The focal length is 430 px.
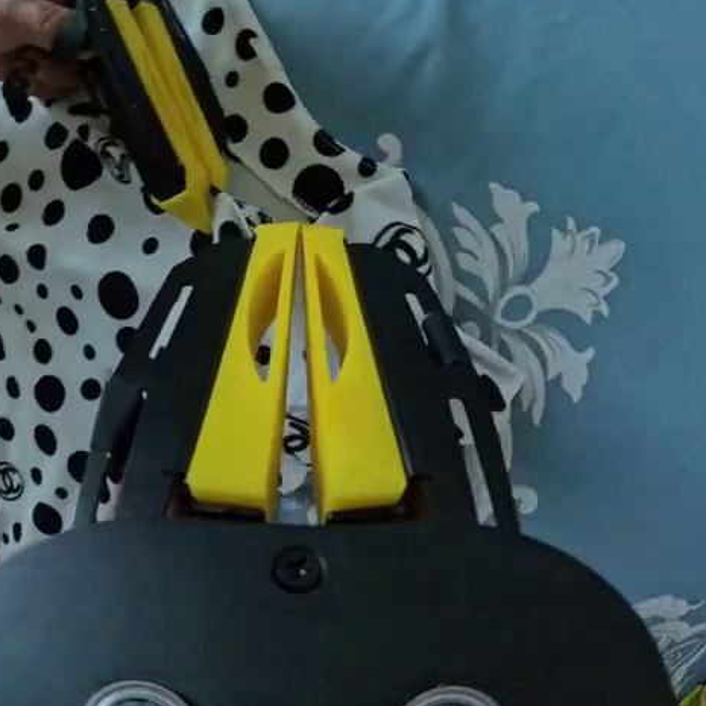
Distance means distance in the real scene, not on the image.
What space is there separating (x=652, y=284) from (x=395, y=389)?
20.8cm

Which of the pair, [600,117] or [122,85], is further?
[600,117]

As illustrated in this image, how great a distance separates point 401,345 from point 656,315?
8.05 inches

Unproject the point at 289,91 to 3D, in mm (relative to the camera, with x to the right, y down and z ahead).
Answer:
(-32, -137, 194)

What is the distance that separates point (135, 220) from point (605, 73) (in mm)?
286

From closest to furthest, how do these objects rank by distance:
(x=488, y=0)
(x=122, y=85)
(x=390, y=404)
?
(x=390, y=404) → (x=122, y=85) → (x=488, y=0)

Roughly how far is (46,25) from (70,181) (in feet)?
0.37

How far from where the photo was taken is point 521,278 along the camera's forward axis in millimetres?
213

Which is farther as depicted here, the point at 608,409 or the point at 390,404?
the point at 608,409

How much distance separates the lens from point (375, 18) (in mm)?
189

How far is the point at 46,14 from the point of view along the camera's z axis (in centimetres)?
11.2

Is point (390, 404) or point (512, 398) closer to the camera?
point (390, 404)

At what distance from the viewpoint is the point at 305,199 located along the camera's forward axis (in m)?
0.21

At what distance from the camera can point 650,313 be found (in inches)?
8.33

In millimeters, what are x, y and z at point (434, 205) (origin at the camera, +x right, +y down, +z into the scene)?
(43, -73, 208)

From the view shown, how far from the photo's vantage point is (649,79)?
0.607 feet

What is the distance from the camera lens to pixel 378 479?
69mm

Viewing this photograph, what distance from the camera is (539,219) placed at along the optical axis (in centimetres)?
20.6

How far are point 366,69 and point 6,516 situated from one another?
40.2 cm

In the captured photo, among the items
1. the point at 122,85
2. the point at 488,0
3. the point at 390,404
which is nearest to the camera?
the point at 390,404

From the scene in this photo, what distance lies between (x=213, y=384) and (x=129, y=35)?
0.502ft

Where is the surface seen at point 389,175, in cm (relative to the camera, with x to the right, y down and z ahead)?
(1.9, -8.5, 19.4)

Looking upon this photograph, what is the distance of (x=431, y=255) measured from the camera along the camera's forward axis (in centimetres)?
21.2
